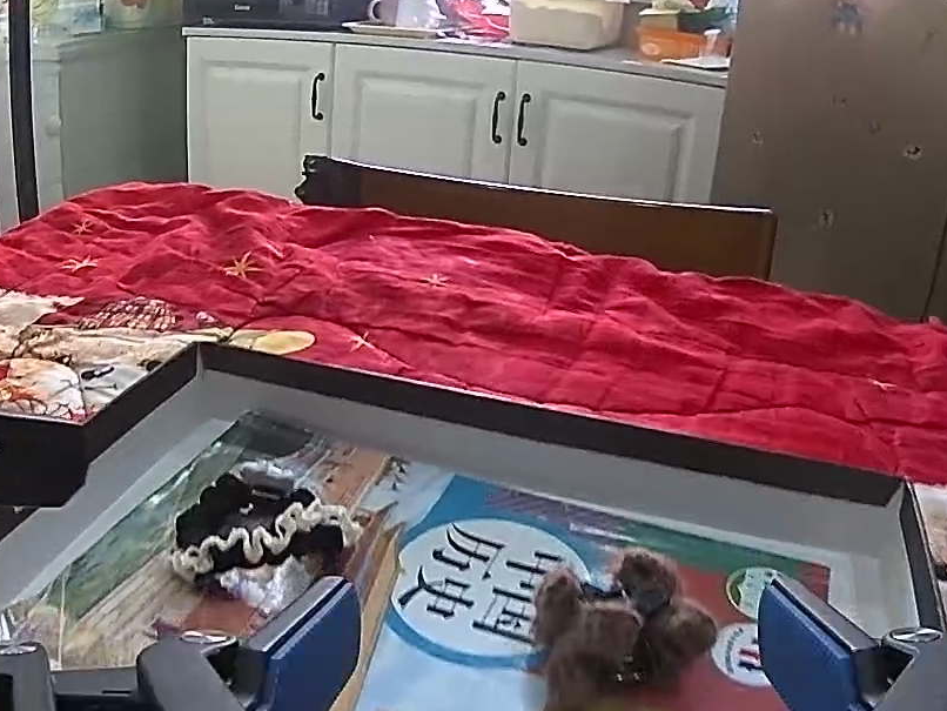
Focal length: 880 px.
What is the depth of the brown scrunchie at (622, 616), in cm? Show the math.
Physical size ≈ 5.1 cm
Edge pixels: (537, 649), (697, 605)
Apparent size = √((697 − 537)² + (649 − 605)²) = 166 px
Distance = focal length × physical size ÷ apparent size = 880 × 5.1 ÷ 166 = 27.0 cm
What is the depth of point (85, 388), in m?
0.407
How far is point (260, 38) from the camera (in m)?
1.880
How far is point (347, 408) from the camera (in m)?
0.373
